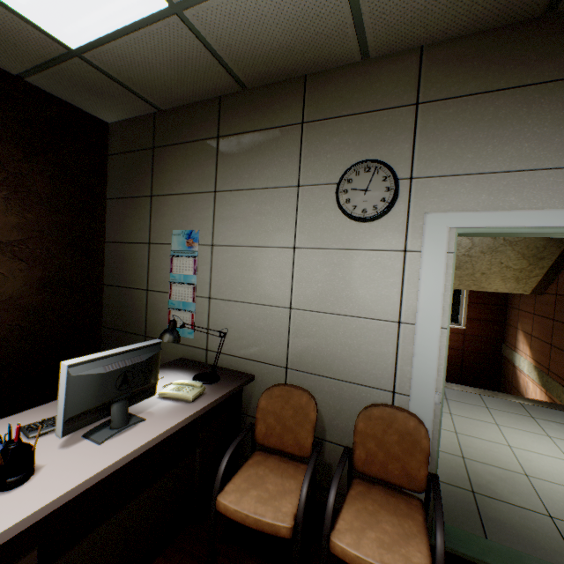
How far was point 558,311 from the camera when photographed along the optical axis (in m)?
5.41

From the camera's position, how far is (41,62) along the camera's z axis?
88.0 inches

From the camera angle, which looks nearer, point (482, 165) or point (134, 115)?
point (482, 165)

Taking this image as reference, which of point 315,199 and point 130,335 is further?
point 130,335

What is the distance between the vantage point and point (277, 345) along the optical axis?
7.65 feet

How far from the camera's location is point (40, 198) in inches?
104

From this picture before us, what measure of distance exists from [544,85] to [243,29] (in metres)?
1.82

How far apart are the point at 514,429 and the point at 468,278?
3755 mm

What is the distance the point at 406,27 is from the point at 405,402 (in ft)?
7.85

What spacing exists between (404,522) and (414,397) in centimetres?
67

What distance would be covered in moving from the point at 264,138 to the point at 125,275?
207 centimetres

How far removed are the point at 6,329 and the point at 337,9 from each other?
3.51m

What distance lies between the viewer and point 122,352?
4.81 ft

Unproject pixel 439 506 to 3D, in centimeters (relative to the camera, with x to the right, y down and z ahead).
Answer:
(79, 113, 142)

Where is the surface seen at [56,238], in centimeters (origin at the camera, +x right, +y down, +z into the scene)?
(-223, -43, 279)

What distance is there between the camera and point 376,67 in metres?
1.98

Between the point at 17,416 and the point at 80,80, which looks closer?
the point at 17,416

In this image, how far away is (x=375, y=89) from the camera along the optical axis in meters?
1.98

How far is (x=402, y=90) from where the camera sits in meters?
1.91

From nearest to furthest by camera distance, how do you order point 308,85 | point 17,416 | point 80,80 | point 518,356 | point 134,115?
point 17,416
point 308,85
point 80,80
point 134,115
point 518,356

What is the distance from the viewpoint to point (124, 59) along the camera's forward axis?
7.06ft

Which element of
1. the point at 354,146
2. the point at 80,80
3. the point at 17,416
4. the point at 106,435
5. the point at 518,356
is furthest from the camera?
the point at 518,356

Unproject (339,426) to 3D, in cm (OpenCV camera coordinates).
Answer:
(43, 108, 212)
